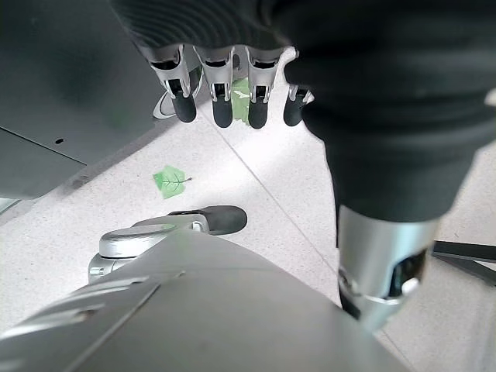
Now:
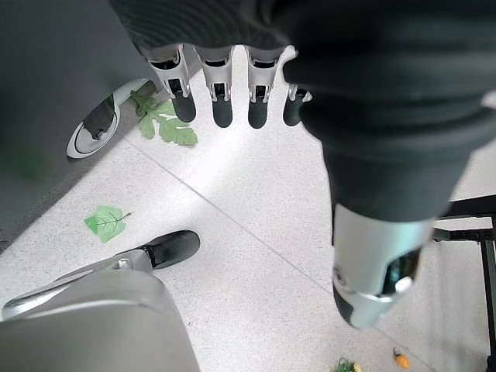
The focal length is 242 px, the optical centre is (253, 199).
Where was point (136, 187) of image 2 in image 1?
[200, 156]
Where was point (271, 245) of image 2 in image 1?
[312, 241]
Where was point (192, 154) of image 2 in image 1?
[257, 135]
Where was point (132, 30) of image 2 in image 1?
on the gripper
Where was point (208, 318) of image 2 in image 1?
hidden
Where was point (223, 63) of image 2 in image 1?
on the gripper
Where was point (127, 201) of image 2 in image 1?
[191, 166]
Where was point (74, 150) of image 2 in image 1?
[158, 111]
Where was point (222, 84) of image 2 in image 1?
on the gripper
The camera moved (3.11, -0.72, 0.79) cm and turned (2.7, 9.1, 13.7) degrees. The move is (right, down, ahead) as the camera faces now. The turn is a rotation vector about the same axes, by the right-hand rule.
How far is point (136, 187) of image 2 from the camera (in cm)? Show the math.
Same point in image 1: (200, 156)
Lens distortion: small
Without the rotation = (200, 156) rotated by (-2.7, -9.1, -13.7) degrees = (151, 185)
Parallax in x = 151 - 136 = 15 px
Pixels from centre = 151 - 253 = -102 px
Depth = (focal length * move right - pixels from centre * move ahead) / parallax = (242 * 3.11 - (-102) * 0.79) / 15 = (752.62 - (-80.58)) / 15 = 833.2 / 15 = 55.5 cm
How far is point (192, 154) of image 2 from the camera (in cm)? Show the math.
Same point in image 1: (257, 135)
Lens distortion: small
Without the rotation = (257, 135) rotated by (-2.7, -9.1, -13.7) degrees = (205, 152)
Parallax in x = 205 - 192 = 13 px
Pixels from centre = 205 - 253 = -48 px
Depth = (focal length * move right - pixels from centre * move ahead) / parallax = (242 * 3.11 - (-48) * 0.79) / 13 = (752.62 - (-37.92)) / 13 = 790.54 / 13 = 60.8 cm
